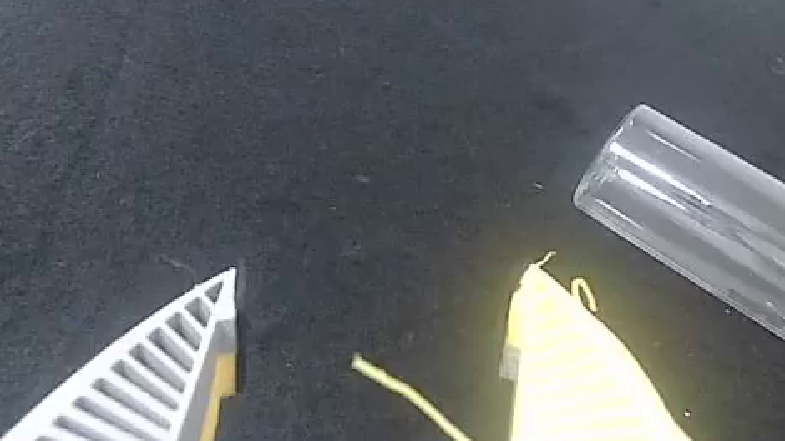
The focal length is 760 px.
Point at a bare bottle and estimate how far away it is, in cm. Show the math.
Pixel: (725, 221)
Edge pixels: (715, 295), (780, 181)
Span in pixels = √((780 − 715)² + (295 − 181)²) = 131 px
Real span ≈ 4.2 cm
Distance = focal length × real span ÷ span in pixels = 760 × 4.2 ÷ 131 = 24.4 cm
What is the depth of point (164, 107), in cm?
28.6
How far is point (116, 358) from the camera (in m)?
0.107
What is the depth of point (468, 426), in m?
0.215
